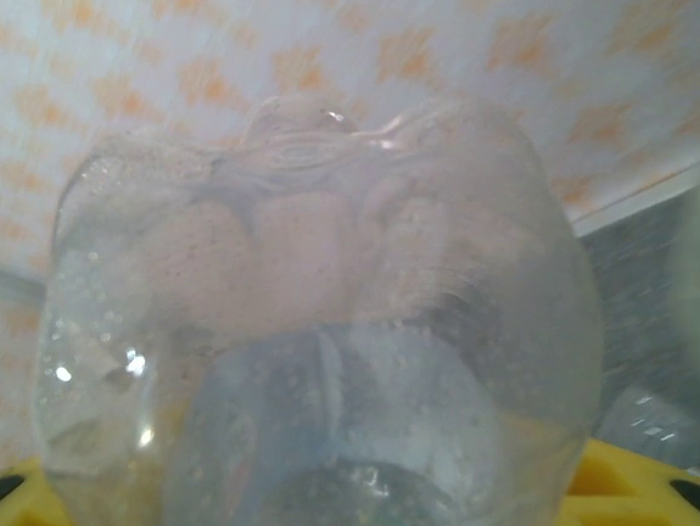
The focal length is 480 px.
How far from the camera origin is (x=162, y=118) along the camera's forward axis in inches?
18.98

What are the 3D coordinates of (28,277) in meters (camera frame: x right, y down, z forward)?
(-0.548, 0.024, 0.799)

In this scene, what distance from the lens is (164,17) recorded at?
38.7cm

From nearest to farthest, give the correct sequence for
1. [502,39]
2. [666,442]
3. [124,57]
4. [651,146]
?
1. [666,442]
2. [502,39]
3. [124,57]
4. [651,146]

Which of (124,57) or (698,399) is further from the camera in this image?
(124,57)

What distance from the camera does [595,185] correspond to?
0.512 meters

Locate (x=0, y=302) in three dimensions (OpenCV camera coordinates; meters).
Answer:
(-0.577, 0.065, 0.774)

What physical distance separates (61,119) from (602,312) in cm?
59.4

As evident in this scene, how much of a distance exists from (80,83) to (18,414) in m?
0.560

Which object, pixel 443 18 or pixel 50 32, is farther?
pixel 50 32

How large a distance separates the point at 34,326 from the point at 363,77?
711 mm

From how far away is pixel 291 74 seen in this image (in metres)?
0.426

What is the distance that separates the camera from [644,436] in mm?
354

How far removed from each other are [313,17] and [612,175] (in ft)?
1.135

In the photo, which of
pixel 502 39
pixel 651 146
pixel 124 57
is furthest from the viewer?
pixel 651 146

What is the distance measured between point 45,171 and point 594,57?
1.977 feet

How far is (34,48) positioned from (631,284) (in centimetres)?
60.3

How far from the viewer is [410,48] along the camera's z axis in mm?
395

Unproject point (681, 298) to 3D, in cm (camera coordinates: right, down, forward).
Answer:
(29.4, 3.2, 42.3)

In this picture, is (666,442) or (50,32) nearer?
(666,442)

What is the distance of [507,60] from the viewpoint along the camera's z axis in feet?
1.307

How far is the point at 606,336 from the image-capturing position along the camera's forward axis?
1.525 ft

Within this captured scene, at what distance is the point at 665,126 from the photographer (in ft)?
1.445
